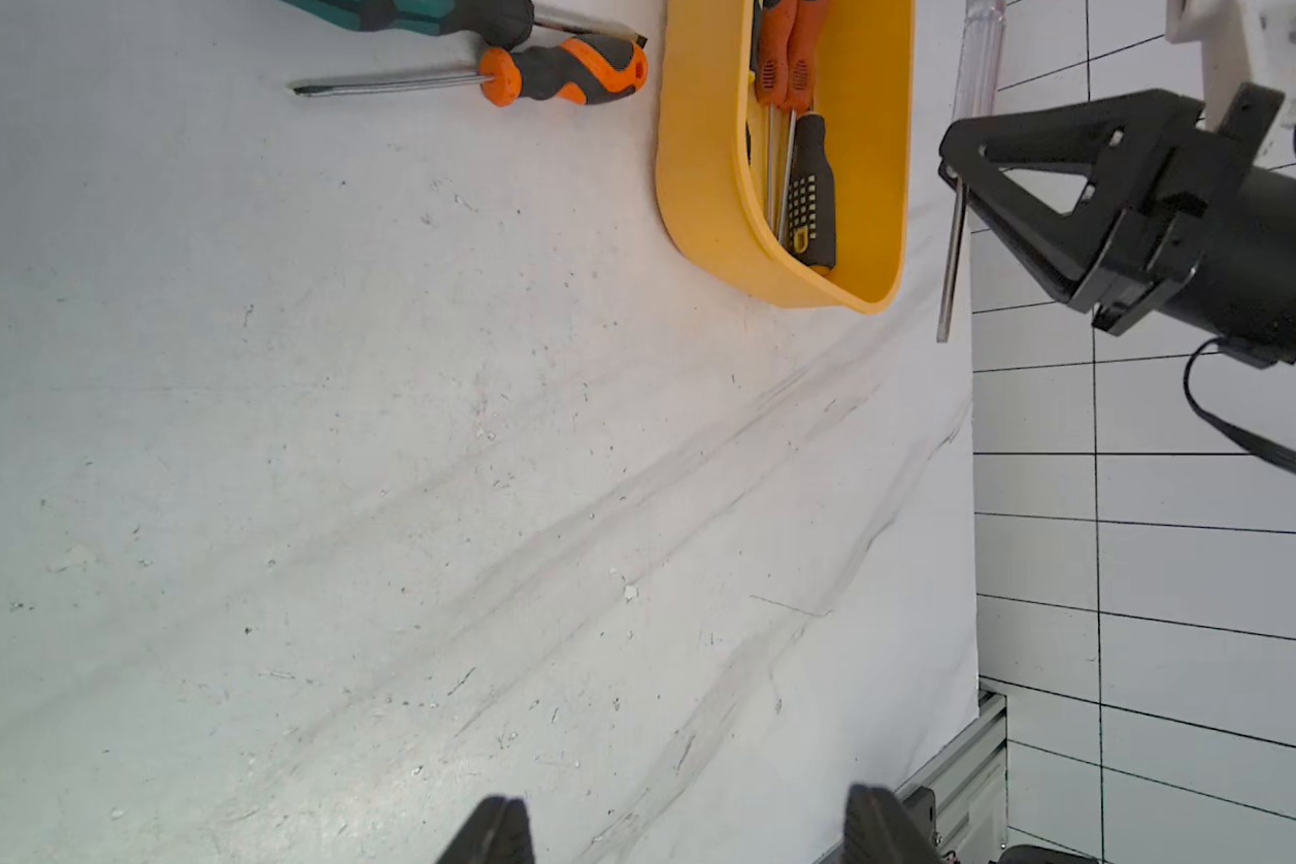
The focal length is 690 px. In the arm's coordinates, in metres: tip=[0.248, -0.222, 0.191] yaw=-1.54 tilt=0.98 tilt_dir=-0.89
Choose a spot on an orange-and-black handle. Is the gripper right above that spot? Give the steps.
Orange-and-black handle: pixel (597, 67)
Going straight down, the gripper lands at: (226, 628)
Error right in the picture: about 0.121 m
Error up in the picture: about 0.200 m
Picture right, in the arm's axes = (cos(yaw), sin(yaw)) = (cos(-1.54), sin(-1.54)) = (0.031, -1.000)
Picture up, in the arm's axes = (-sin(yaw), cos(yaw)) = (1.000, 0.031)
Move = error right * picture right + error up * picture up = 0.121 * (0.031, -1.000) + 0.200 * (1.000, 0.031) = (0.204, -0.115) m
New position = tip + move = (0.248, -0.222) + (0.204, -0.115) = (0.452, -0.337) m
Distance to move = sqrt(0.204^2 + (-0.115)^2) = 0.234 m
Lined up (within 0.02 m)? 0.234 >= 0.02, so no
